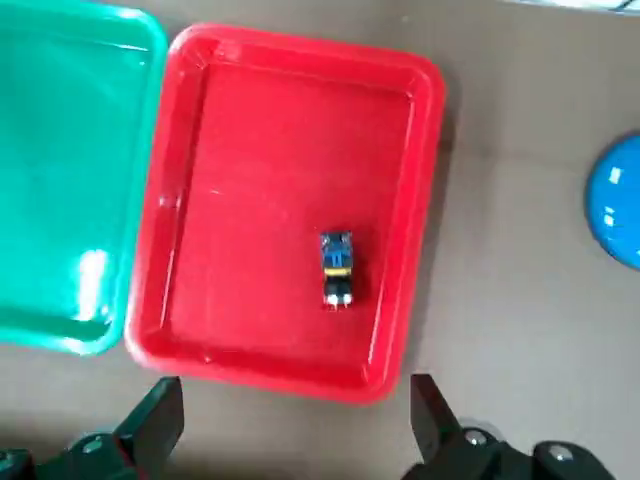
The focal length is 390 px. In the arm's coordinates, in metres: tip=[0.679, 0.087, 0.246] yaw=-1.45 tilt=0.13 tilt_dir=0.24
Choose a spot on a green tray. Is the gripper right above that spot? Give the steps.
Green tray: at (83, 64)
Where the gripper would land: (317, 299)
Gap right in the image ≈ -0.239 m
Gap up in the image ≈ 0.241 m
Image right, in the arm's axes = (cos(yaw), sin(yaw)) = (cos(-1.45), sin(-1.45)) = (0.121, -0.993)
Image up, in the arm's axes = (-sin(yaw), cos(yaw)) = (0.993, 0.121)
Move = gap right × image right + gap up × image up = -0.239 × (0.121, -0.993) + 0.241 × (0.993, 0.121) = (0.210, 0.266) m
New position = tip + move = (0.679, 0.087) + (0.210, 0.266) = (0.889, 0.353) m
Length of the move = √(0.210² + 0.266²) = 0.339 m
Lined up (within 0.02 m)? 0.339 ≥ 0.02, so no
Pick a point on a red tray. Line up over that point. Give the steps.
Red tray: at (292, 139)
Where the gripper would land: (317, 299)
Gap right in the image ≈ -0.025 m
Gap up in the image ≈ 0.161 m
Image right, in the arm's axes = (cos(yaw), sin(yaw)) = (cos(-1.45), sin(-1.45)) = (0.121, -0.993)
Image up, in the arm's axes = (-sin(yaw), cos(yaw)) = (0.993, 0.121)
Move = gap right × image right + gap up × image up = -0.025 × (0.121, -0.993) + 0.161 × (0.993, 0.121) = (0.157, 0.044) m
New position = tip + move = (0.679, 0.087) + (0.157, 0.044) = (0.836, 0.131) m
Length of the move = √(0.157² + 0.044²) = 0.163 m
Already lined up (within 0.02 m)? 0.163 ≥ 0.02, so no
